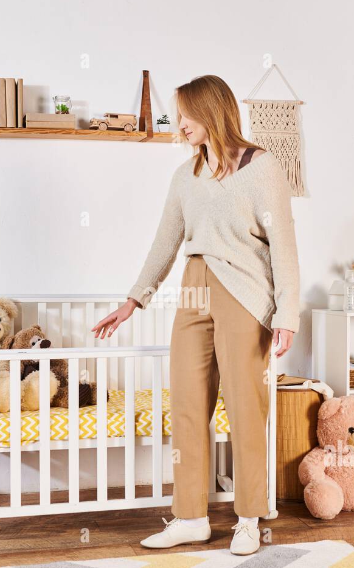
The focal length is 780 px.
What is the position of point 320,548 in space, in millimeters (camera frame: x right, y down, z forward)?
(390, 720, 2078)

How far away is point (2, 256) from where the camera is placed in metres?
2.81

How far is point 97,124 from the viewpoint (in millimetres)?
2823

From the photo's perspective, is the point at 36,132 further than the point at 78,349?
Yes

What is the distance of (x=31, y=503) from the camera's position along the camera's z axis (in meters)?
2.65

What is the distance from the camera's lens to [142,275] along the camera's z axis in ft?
7.33

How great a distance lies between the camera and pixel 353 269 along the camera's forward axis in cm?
314

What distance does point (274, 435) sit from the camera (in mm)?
2425

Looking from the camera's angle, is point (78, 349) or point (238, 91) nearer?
point (78, 349)

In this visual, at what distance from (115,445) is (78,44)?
146 cm

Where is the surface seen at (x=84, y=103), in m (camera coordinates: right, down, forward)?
(-0.34, -0.66, 2.88)

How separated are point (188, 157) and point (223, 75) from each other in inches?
13.7

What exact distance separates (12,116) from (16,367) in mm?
985

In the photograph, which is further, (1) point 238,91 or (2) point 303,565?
(1) point 238,91

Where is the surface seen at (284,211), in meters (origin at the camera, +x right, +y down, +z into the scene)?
(0.28, -0.19, 2.04)

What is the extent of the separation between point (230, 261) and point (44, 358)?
2.05 feet

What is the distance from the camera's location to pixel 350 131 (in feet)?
10.5

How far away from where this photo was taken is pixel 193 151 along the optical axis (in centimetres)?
297

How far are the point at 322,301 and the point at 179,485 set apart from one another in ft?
4.24

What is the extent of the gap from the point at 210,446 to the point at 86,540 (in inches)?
18.2

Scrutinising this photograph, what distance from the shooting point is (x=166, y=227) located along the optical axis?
2221 mm
